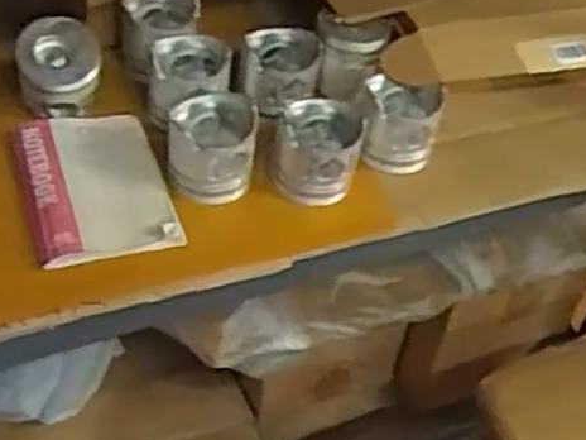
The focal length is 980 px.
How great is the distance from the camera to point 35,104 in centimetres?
111.7

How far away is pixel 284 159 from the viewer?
1022mm

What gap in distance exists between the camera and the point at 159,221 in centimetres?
100.8

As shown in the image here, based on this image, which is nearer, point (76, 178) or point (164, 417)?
point (76, 178)

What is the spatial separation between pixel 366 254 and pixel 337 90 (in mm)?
191

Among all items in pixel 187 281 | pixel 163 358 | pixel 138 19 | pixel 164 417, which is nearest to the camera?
pixel 187 281

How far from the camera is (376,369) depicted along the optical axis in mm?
1464

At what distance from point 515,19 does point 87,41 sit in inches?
19.70

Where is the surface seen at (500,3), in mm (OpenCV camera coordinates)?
(246, -256, 1175)

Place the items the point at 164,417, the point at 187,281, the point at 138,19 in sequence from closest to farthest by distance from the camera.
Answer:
the point at 187,281 → the point at 138,19 → the point at 164,417

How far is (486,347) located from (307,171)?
1.776ft

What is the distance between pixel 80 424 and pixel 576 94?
0.797 metres

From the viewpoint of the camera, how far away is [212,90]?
107.1 centimetres

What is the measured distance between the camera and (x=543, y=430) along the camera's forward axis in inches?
45.00

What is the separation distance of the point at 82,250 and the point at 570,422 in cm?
59.6

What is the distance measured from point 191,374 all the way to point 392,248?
505mm

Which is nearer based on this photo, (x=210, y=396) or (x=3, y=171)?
(x=3, y=171)

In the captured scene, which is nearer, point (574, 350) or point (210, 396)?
point (574, 350)

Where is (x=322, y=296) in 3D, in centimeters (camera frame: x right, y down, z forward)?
(3.8, 9.8, 125.7)

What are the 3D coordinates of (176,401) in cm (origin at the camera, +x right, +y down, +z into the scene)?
(-17.1, 26.5, 143.1)

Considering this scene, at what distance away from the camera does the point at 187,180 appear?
40.57 inches

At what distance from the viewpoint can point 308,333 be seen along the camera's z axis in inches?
48.71

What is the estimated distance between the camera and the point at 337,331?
1.253 meters
